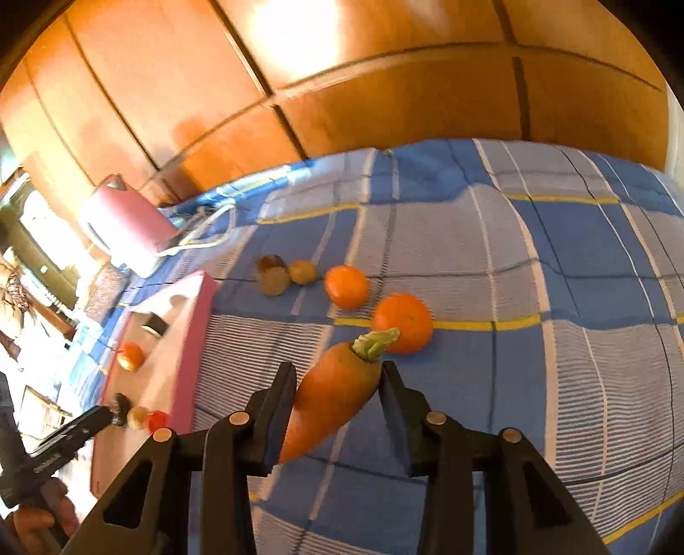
Query: Width of the small yellowish fruit @ x=302, y=272 greater than 7 centimeters? Yes or no?
Result: no
Query: Camera distance of the dark cut chunk @ x=272, y=276?
Result: 25.1 centimeters
